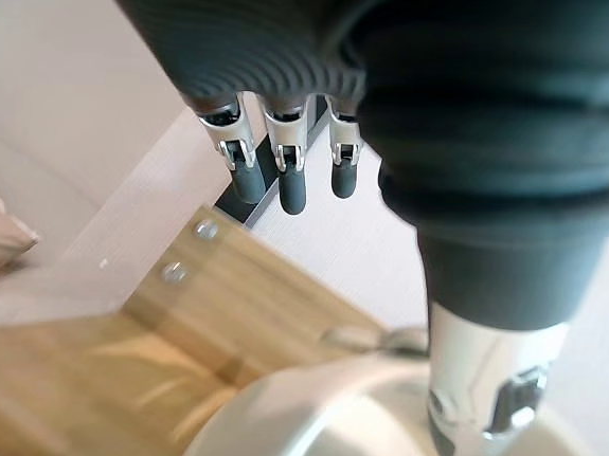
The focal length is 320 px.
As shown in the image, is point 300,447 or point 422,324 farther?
point 422,324

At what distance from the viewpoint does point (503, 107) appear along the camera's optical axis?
41 millimetres

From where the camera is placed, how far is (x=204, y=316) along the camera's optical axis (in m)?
0.154

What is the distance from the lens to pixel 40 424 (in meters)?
0.081

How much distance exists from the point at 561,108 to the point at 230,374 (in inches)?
5.96

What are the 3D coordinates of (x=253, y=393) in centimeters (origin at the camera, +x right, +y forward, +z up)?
(-1.7, 10.5, -5.6)

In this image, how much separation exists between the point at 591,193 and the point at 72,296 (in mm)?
210

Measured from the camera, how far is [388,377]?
123mm

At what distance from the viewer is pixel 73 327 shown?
5.05 inches

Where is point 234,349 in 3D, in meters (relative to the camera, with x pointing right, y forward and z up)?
(-0.033, 0.150, -0.058)

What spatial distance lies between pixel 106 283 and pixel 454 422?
175mm

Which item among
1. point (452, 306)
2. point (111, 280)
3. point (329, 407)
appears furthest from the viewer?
point (111, 280)

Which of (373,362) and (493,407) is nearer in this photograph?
(493,407)

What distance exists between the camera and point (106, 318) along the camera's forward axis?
0.146m

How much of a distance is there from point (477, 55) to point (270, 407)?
0.092 m

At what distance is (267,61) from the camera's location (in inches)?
2.62

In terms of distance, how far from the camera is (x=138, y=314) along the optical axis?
15.6 centimetres

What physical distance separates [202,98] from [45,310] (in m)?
0.151

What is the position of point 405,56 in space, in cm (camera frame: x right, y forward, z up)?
(1.4, 4.6, 2.4)

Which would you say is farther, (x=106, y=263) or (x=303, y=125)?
(x=106, y=263)

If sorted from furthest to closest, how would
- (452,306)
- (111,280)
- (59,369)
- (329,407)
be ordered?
(111,280)
(59,369)
(329,407)
(452,306)

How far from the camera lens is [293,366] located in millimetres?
148

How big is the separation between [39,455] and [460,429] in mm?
96
